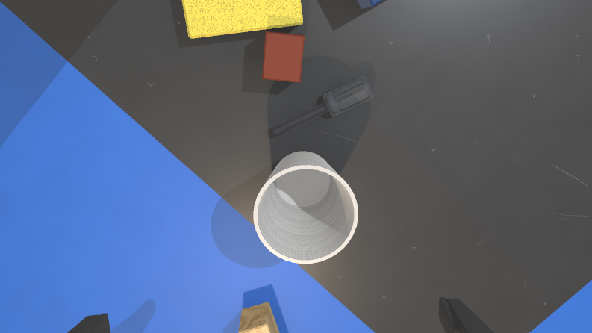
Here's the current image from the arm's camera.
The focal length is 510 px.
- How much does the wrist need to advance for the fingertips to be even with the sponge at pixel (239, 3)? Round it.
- 29 cm or so.
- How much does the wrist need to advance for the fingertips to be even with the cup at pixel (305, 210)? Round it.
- 30 cm or so.
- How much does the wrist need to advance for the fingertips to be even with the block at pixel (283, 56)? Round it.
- 27 cm or so.
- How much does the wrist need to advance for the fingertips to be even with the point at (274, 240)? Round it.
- 23 cm or so.
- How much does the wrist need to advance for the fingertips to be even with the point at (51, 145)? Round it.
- 31 cm or so.
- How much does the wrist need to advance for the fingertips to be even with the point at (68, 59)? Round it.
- 31 cm or so.
